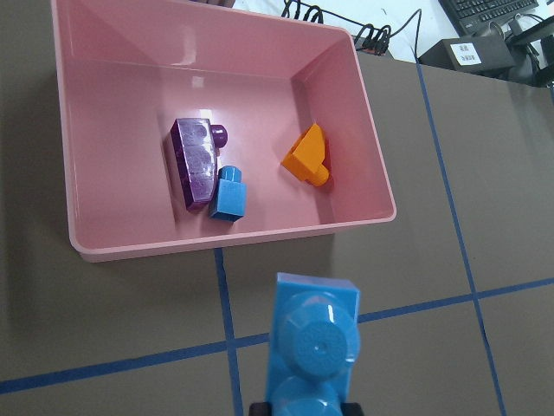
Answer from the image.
[request] depth check: the spot at column 48, row 111 vs the spot at column 484, row 131, which is farther
[reply] spot at column 484, row 131
[request] Length of the straight line joining the spot at column 48, row 111 and the spot at column 484, row 18? Answer in millimetres. No need to be exact. Number only.
[reply] 1043
[request] Work out whether the spot at column 417, row 61 or the spot at column 318, row 135 is the more distant one.
[reply] spot at column 417, row 61
[request] More than 350mm between the camera and the spot at column 359, row 216? Return a boolean.
[reply] true
